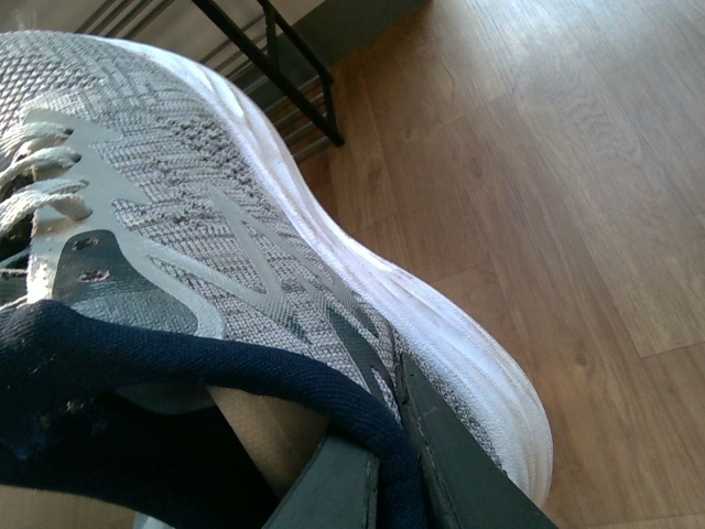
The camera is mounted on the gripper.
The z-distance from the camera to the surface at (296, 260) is 103 millimetres.
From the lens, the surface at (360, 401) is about 70 millimetres away.
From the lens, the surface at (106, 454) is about 101 millimetres away.
